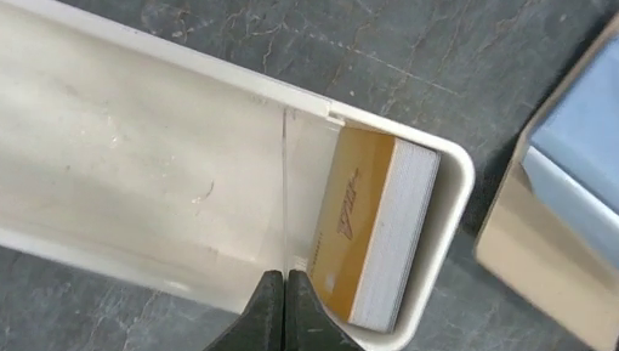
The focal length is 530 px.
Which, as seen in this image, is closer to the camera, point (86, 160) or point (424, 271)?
point (424, 271)

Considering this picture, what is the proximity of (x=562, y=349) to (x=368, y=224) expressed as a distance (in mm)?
171

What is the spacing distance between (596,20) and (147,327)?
0.29 metres

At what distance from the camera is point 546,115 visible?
283mm

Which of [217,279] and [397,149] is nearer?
[397,149]

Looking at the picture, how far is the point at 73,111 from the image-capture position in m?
0.25

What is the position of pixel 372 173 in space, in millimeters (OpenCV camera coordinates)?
(27, -1, 235)

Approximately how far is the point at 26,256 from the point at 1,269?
1.4cm

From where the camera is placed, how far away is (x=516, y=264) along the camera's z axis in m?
0.29

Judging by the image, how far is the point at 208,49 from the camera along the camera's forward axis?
0.861 ft

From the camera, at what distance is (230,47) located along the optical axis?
0.26 meters

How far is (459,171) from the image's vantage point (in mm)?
225

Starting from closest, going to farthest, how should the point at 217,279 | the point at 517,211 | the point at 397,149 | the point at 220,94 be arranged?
the point at 397,149 → the point at 217,279 → the point at 220,94 → the point at 517,211

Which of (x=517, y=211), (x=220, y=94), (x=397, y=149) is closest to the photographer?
(x=397, y=149)

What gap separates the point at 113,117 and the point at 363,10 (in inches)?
5.31

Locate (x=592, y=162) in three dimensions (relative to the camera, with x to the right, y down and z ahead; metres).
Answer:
(0.149, -0.007, 0.282)

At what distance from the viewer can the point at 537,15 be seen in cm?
28.4

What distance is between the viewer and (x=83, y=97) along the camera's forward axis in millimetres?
253

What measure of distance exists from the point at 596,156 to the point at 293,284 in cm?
22.1

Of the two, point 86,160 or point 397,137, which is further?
point 86,160

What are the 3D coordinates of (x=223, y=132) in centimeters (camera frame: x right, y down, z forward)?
(-4.3, -2.1, 26.6)

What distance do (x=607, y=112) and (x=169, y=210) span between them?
232 mm

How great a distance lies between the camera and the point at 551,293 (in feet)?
0.97
